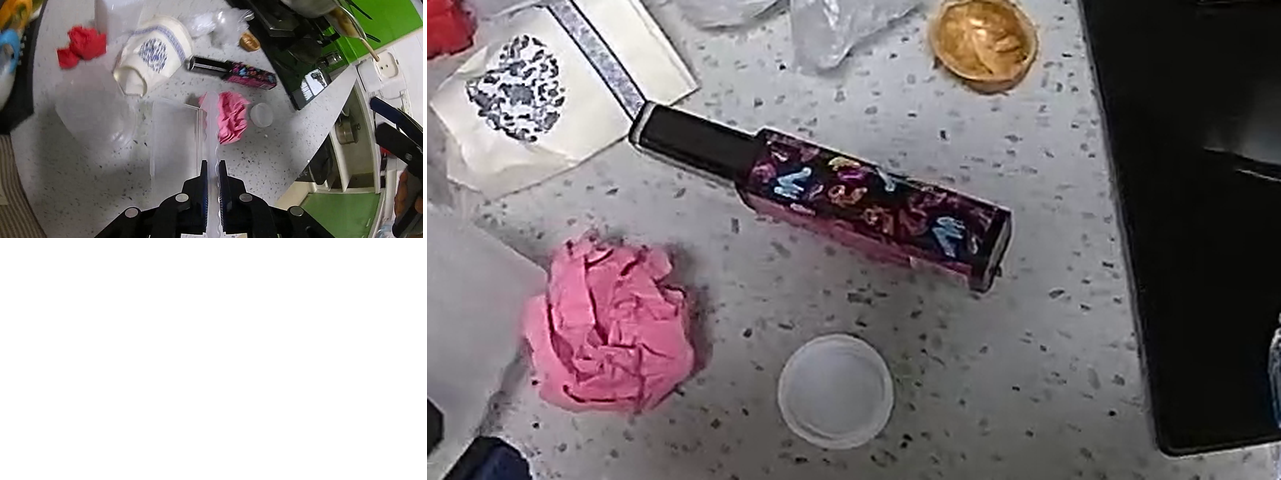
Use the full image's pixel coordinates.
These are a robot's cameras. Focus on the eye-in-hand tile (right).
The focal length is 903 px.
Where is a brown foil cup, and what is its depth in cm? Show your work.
Location: (981, 40)
Edges: (934, 12), (1030, 68)
Size in pixels = √((1030 - 934)² + (68 - 12)²) = 111 px
True size ≈ 3.7 cm
Distance from the camera = focal length × true size / size in pixels = 903 × 3.7 / 111 = 30.1 cm
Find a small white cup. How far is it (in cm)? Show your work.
Location: (837, 390)
Edges: (831, 334), (838, 450)
Size in pixels = √((838 - 831)² + (450 - 334)²) = 116 px
True size ≈ 3.4 cm
Distance from the camera = focal length × true size / size in pixels = 903 × 3.4 / 116 = 26.5 cm
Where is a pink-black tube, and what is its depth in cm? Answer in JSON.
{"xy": [857, 205], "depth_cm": 26.1}
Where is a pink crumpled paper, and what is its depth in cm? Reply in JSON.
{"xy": [613, 329], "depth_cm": 24.9}
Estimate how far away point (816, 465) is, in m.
0.25
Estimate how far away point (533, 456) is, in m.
0.26
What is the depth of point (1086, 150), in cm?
28.5
